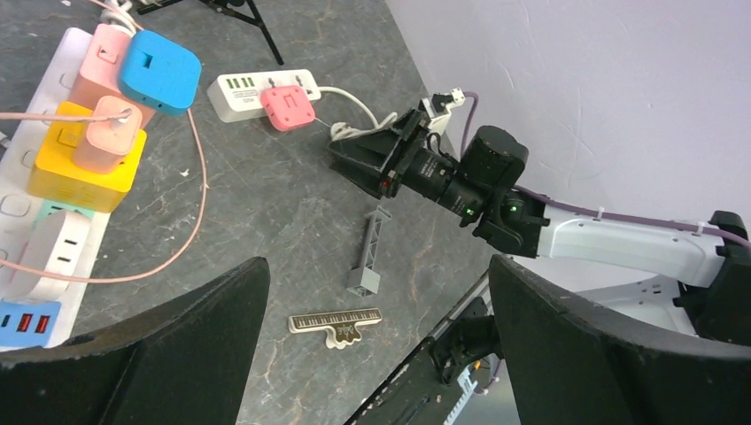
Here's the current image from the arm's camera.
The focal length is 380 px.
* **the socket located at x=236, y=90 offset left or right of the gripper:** Left 17 centimetres
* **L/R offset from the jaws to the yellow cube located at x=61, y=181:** Left 23 centimetres
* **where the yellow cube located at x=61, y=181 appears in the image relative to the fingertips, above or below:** Above
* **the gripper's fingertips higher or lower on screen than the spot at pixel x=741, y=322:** Higher
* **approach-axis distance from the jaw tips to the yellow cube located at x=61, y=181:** 12 centimetres
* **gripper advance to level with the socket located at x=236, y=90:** 33 centimetres
